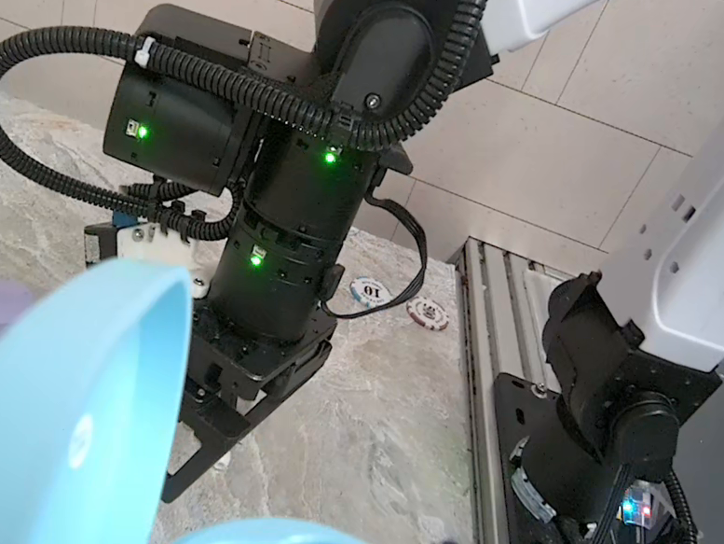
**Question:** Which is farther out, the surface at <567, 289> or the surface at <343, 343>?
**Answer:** the surface at <343, 343>

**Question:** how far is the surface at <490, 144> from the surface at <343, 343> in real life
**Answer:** 11.3 in

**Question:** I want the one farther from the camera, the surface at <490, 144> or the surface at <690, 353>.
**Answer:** the surface at <490, 144>

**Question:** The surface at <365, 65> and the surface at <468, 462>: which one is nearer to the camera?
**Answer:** the surface at <365, 65>

